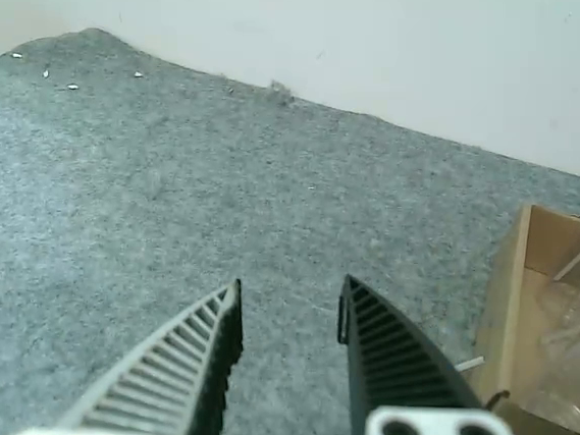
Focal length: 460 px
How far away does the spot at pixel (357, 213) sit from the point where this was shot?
32 centimeters.

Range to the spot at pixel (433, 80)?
46 centimeters.

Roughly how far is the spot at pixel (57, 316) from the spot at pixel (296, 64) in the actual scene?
36 centimeters.

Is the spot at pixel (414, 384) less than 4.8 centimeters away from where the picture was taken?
No.

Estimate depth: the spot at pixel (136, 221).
30 centimeters.

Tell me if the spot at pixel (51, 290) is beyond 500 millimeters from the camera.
No.

